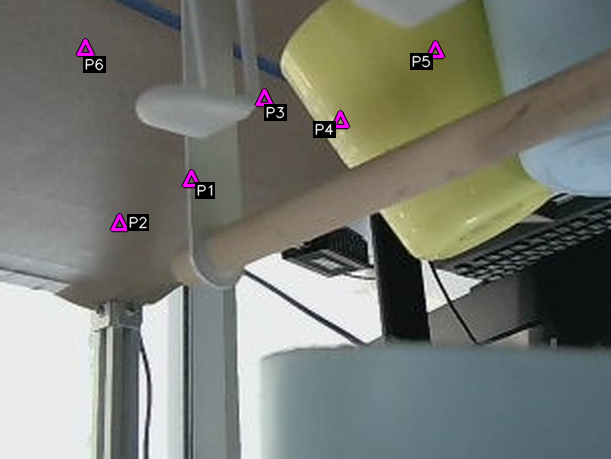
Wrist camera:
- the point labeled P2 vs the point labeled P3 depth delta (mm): 160
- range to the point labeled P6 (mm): 482
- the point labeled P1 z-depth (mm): 288
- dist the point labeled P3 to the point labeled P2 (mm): 207
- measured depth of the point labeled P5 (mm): 287
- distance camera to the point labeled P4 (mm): 304
